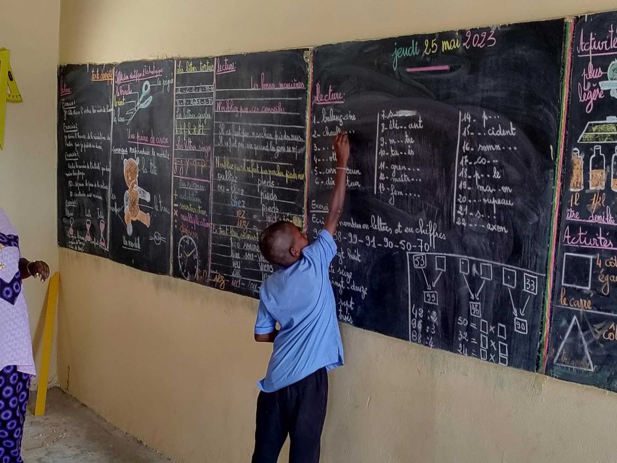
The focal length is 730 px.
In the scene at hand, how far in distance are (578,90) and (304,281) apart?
3.90 feet

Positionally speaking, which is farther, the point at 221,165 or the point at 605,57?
the point at 221,165

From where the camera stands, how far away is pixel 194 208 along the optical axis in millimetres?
4028

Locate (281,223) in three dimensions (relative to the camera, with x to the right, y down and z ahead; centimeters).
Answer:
(-10, -3, 283)

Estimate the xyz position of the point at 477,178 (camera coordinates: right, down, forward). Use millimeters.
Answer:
(583, -182, 2540)

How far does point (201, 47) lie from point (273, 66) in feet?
2.43

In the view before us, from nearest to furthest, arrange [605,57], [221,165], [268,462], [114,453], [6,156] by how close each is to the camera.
[605,57]
[268,462]
[221,165]
[114,453]
[6,156]

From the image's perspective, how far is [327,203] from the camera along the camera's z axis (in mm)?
3157

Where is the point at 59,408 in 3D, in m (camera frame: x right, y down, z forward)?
(-1.82, 1.30, 5.36)

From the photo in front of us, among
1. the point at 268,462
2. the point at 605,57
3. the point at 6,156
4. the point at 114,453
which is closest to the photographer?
the point at 605,57

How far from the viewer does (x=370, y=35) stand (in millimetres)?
2964

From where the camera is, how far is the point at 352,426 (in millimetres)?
3101

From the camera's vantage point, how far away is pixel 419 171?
9.00ft

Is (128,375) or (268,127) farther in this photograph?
(128,375)

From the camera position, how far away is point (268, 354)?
358cm

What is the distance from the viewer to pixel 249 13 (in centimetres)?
363

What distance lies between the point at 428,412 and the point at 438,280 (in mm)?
507

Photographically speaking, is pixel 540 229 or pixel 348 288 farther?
pixel 348 288

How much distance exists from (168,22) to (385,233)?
7.16 ft

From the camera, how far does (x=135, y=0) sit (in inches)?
182

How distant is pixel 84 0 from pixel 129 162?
4.74 ft

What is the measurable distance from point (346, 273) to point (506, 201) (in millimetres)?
868

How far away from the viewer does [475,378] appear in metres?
2.60
